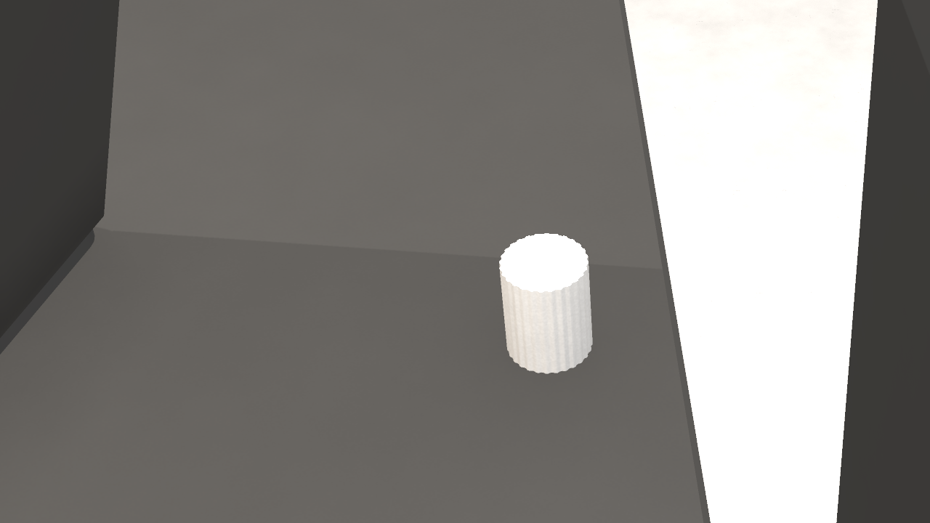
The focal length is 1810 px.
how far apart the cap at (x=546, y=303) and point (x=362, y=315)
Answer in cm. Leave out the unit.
6.6
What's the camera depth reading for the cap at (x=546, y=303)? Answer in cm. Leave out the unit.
48.4
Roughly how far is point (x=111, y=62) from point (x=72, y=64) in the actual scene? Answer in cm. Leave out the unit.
2.7
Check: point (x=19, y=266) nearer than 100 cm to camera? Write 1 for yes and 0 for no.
1
